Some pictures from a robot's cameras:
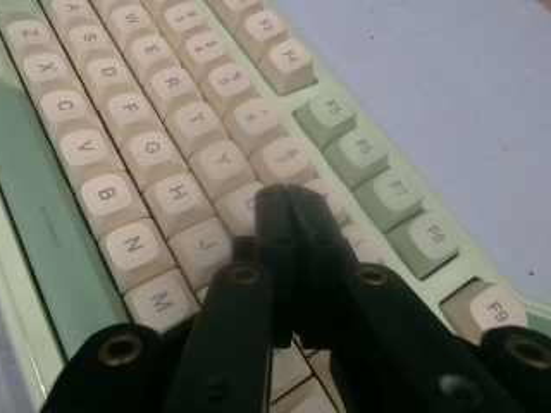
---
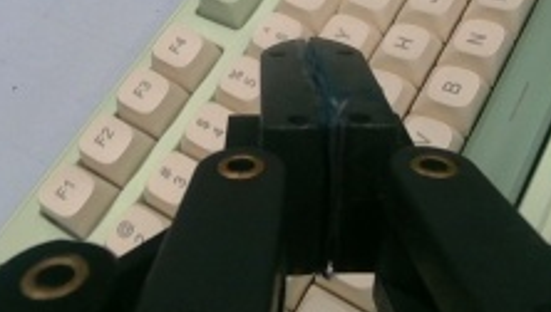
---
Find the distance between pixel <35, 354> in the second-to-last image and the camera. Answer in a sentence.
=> The camera sees pixel <35, 354> in the second-to-last image at a depth of 95 millimetres.
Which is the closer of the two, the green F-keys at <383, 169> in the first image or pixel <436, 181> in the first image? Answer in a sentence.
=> Measured from the camera, the closer of the green F-keys at <383, 169> in the first image and pixel <436, 181> in the first image is the green F-keys at <383, 169> in the first image.
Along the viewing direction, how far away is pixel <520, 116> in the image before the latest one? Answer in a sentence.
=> The range from the camera to pixel <520, 116> in the image before the latest one is 228 millimetres.
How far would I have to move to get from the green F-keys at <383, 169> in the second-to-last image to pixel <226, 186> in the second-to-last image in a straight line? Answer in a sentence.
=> The distance separating the green F-keys at <383, 169> in the second-to-last image and pixel <226, 186> in the second-to-last image is roughly 55 millimetres.
